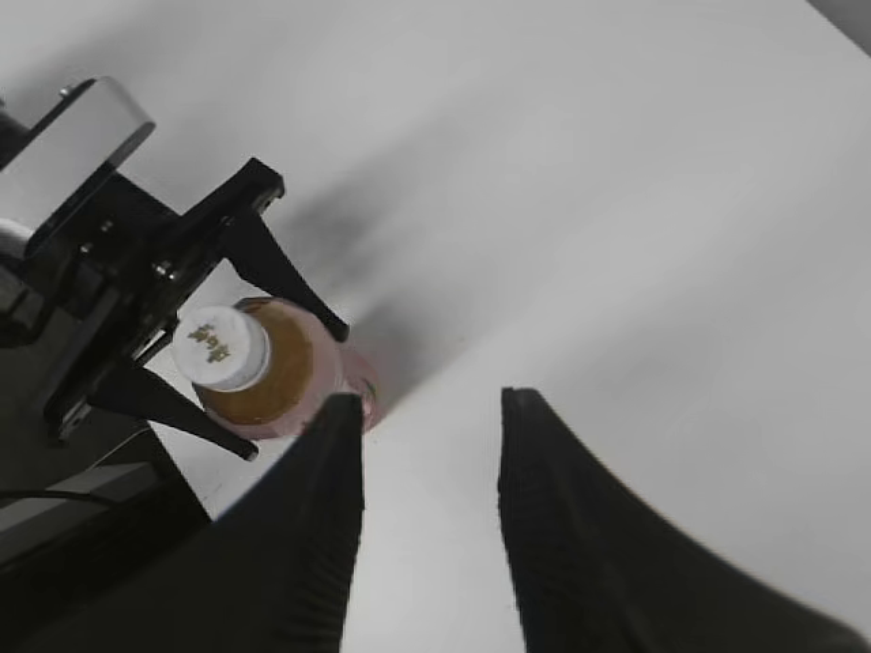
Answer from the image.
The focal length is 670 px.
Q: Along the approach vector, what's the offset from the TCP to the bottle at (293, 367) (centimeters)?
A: 14
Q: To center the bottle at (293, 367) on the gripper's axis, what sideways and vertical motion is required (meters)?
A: left by 0.05; down by 0.06
